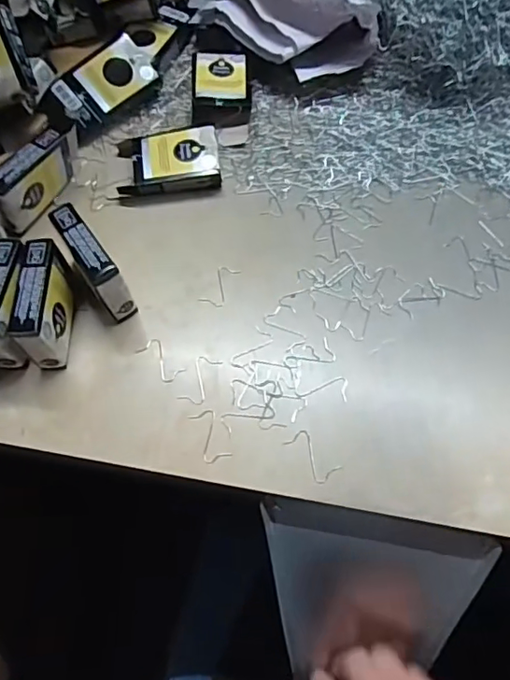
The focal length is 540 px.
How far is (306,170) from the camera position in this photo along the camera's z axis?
46.3 centimetres

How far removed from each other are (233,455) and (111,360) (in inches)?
4.43

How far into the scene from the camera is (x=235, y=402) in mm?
366

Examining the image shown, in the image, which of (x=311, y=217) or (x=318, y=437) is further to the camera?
(x=311, y=217)

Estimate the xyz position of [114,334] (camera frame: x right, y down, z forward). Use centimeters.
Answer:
(-10.2, -0.4, 39.2)

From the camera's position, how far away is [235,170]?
46.7cm

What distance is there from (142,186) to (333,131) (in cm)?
17.8

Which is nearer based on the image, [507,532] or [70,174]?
[507,532]

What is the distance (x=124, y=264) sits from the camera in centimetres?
41.8

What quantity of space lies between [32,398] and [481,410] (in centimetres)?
30.6

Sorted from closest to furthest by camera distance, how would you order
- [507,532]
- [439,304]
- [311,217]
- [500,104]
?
[507,532], [439,304], [311,217], [500,104]

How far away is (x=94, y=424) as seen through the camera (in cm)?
36.0

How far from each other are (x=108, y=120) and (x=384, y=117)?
25.2 cm

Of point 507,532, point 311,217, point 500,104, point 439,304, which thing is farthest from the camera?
point 500,104

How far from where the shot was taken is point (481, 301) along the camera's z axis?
0.40 m

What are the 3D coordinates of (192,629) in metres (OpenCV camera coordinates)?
(-0.060, 0.280, 0.520)

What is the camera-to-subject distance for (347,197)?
44.8 cm

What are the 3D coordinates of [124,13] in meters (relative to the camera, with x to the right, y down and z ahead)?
(-0.125, -0.313, 0.516)

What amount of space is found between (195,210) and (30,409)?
0.20 metres

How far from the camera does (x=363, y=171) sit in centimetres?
46.0

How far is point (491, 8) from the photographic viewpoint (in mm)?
444

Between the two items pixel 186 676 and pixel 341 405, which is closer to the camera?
pixel 341 405

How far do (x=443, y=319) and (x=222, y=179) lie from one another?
21.7 centimetres
